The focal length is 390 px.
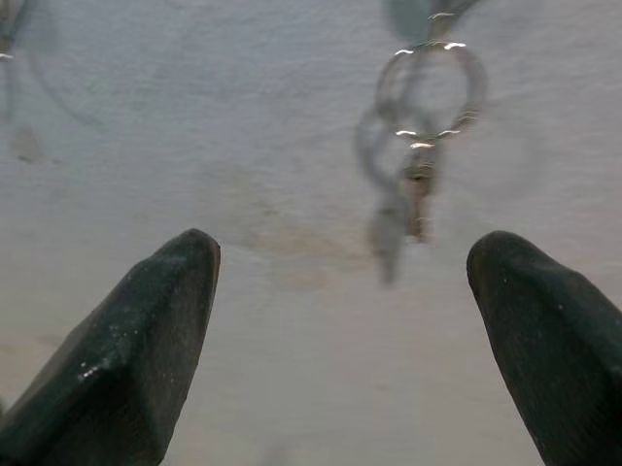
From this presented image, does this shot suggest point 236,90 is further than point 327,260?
No

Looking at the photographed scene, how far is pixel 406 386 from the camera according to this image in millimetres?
257

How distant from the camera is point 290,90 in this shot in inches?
7.26

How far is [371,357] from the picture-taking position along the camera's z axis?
25.5cm

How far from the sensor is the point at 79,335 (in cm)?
6.1

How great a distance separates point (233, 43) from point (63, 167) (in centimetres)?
15.3

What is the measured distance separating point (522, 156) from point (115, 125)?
21.3 cm

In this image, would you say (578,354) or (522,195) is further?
(522,195)

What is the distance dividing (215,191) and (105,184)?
8.0 cm

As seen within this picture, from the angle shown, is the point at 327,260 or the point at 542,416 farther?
the point at 327,260

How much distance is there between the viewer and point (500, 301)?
86mm

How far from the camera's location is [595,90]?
0.481ft

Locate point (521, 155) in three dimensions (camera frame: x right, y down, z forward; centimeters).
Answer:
(9.0, -3.0, 16.6)

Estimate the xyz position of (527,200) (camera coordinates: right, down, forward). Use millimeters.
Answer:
(97, -12, 174)

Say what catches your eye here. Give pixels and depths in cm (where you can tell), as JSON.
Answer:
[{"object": "key ring", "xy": [429, 91]}, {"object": "dangling key", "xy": [418, 198], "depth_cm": 19.0}]

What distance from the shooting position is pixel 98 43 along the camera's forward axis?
0.203m

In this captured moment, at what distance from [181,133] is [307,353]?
16.5 cm

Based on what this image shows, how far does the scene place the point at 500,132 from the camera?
0.164m
